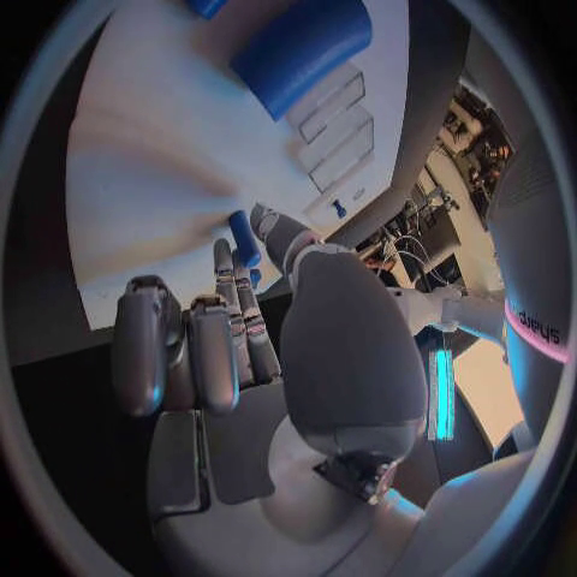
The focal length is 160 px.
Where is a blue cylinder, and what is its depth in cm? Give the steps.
Location: (249, 253)
Opposite edges: (235, 213), (253, 266)
Size in the image = sqrt((253 - 235)^2 + (266 - 213)^2) = 56 px
Physical size: about 4.4 cm
Distance from the camera = focal length * physical size / size in the image = 160 * 4.4 / 56 = 12.6 cm
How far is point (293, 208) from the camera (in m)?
0.187
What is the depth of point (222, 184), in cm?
11.0
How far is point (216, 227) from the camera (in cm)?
14.5
